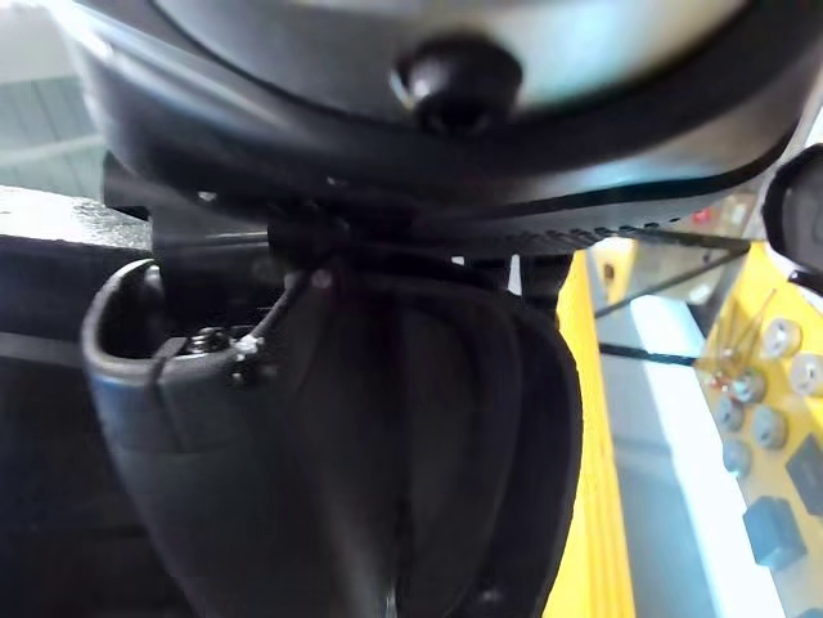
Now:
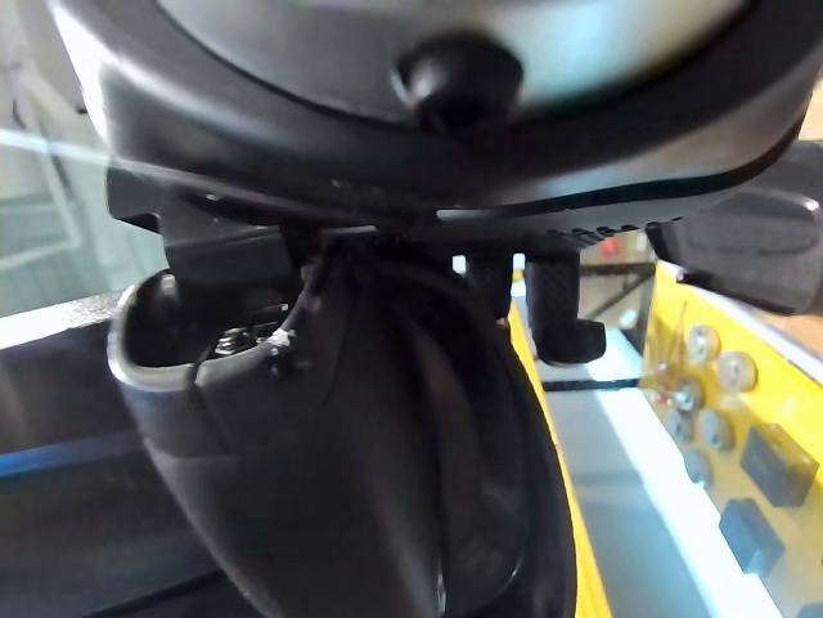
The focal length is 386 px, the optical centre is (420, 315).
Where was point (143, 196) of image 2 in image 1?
on the gripper
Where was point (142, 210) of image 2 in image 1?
on the gripper
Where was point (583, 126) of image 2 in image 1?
on the gripper
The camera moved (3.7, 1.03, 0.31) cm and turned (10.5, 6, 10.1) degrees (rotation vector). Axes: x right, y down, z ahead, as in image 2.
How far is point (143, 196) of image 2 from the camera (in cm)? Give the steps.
Match in image 1: it moves with the camera, so can't triangulate
Estimated depth ≈ 6.8 cm
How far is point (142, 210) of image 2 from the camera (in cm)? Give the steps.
Match in image 1: it moves with the camera, so can't triangulate
Estimated depth ≈ 6.8 cm
